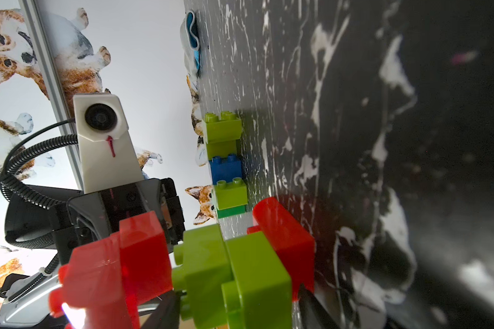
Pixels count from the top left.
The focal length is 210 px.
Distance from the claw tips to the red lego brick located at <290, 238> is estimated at 1.3 inches.
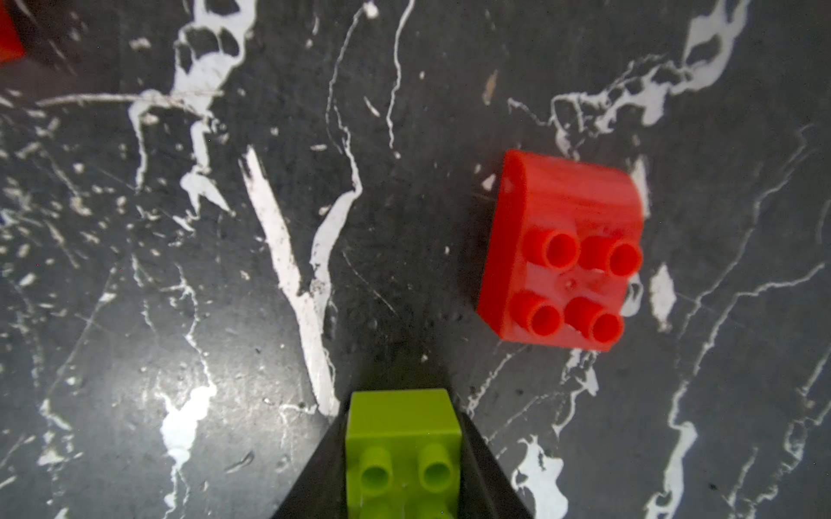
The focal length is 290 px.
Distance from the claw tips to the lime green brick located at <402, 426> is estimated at 0.8 inches.
